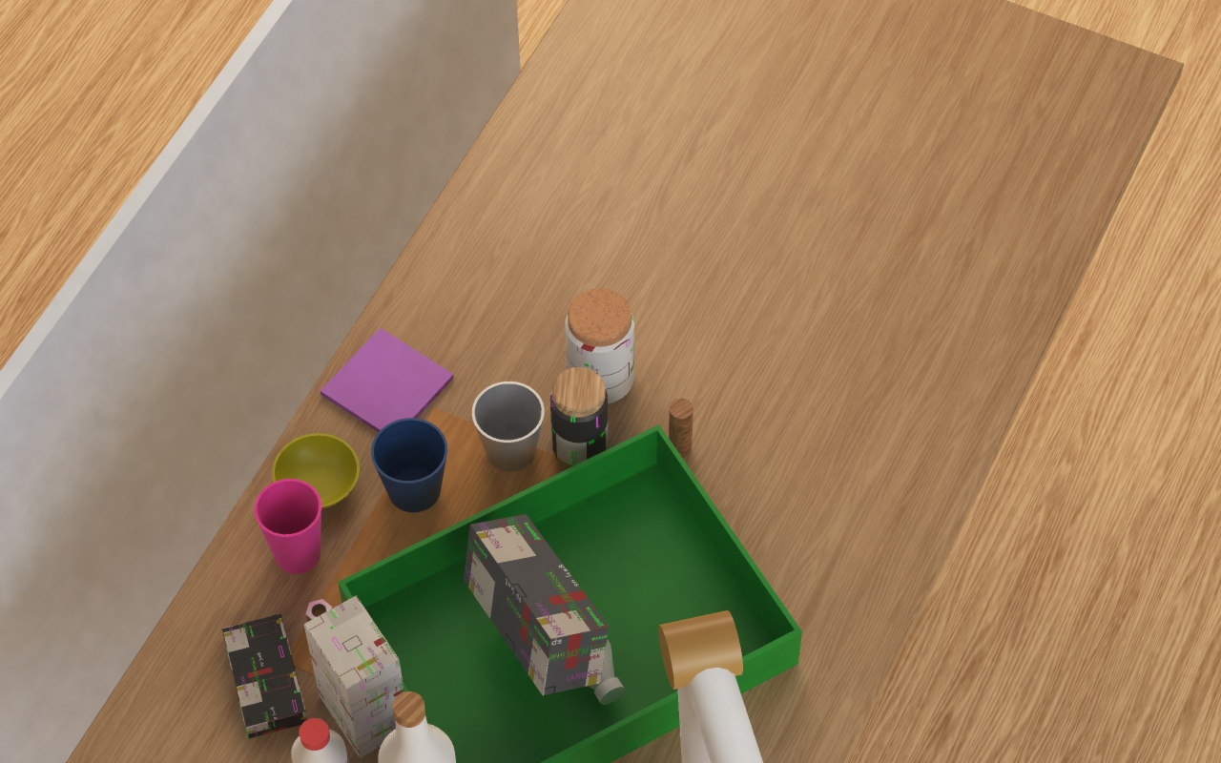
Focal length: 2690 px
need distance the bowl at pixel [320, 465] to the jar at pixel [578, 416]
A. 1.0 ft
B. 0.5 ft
A
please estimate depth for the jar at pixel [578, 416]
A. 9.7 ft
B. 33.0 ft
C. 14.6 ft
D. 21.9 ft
A
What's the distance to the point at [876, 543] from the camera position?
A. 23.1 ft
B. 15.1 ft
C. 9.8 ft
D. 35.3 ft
C
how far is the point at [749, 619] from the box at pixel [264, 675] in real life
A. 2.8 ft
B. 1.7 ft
B
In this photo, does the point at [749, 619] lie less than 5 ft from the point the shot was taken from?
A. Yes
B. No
B
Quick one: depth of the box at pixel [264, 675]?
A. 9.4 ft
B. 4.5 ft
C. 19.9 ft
A
